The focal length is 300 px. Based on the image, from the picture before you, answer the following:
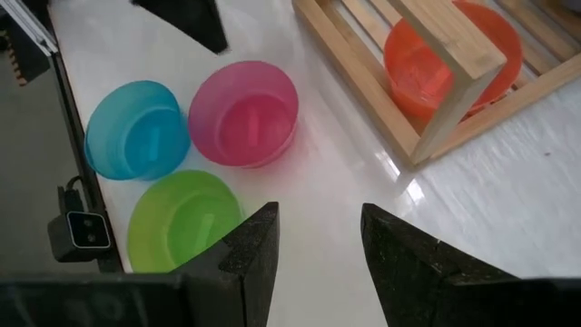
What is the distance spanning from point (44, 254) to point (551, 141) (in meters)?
0.582

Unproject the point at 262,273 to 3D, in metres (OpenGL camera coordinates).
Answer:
(-0.008, -0.028, -0.075)

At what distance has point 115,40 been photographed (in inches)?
18.02

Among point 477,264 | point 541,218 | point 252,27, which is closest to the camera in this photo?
point 477,264

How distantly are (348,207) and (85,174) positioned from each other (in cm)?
34.5

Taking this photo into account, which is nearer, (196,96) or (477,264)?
(477,264)

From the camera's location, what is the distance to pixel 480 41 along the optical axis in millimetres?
147

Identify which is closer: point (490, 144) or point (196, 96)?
point (490, 144)

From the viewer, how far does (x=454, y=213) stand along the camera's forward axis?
0.916 ft

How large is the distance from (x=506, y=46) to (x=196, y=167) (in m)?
0.344

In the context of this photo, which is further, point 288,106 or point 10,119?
point 10,119

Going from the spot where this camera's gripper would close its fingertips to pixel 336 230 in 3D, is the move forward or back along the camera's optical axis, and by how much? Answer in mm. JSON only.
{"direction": "forward", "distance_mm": 189}

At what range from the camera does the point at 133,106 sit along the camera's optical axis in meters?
0.380

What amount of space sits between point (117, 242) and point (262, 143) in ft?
0.688

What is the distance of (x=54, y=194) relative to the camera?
0.390m

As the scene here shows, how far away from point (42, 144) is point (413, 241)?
53.0cm

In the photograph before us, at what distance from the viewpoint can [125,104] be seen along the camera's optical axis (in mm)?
377

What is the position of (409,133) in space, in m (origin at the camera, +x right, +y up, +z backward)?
(0.114, 0.032, -0.289)

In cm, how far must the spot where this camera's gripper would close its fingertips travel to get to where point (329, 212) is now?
20.0

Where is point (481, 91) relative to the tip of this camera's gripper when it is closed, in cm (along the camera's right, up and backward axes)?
(9.6, 6.0, -5.7)

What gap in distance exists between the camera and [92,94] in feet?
1.417

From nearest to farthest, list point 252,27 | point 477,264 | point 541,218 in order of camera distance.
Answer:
point 477,264 → point 541,218 → point 252,27

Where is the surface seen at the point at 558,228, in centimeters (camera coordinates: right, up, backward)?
(23.4, -5.6, -25.7)

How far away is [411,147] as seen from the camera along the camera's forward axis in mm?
285

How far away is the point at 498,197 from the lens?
0.275m

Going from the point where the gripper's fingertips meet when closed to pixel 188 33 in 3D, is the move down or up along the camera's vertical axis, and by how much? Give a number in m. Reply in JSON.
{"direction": "up", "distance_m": 0.139}

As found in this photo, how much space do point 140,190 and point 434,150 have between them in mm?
335
